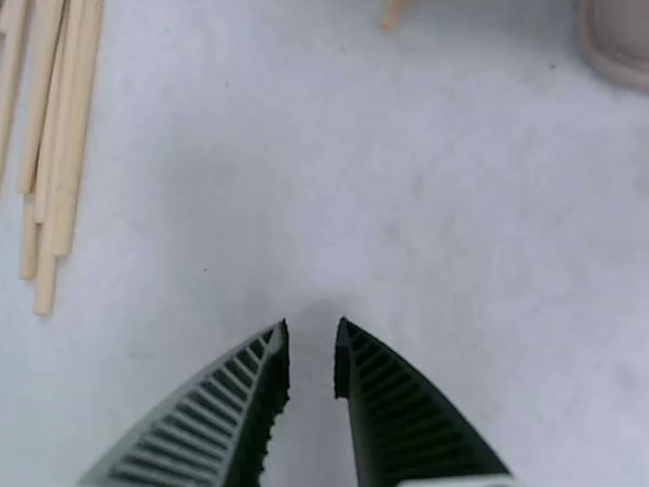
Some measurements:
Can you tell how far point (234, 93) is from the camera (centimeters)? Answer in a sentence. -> The scene depth at point (234, 93) is 16.1 cm.
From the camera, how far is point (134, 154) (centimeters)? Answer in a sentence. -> In this image, the depth of point (134, 154) is roughly 17.7 cm.
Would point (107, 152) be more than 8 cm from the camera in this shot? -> yes
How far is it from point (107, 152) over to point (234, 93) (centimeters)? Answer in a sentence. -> A straight line from point (107, 152) to point (234, 93) would be 5.5 cm long.
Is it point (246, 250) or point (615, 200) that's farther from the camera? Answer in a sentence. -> For point (246, 250) versus point (615, 200), the deeper object is point (246, 250).
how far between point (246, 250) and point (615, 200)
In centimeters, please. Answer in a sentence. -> Between point (246, 250) and point (615, 200), the distance is 10.0 cm.
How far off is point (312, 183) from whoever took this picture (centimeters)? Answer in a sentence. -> In this image, the depth of point (312, 183) is roughly 14.8 cm.
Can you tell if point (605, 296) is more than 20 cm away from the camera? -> no
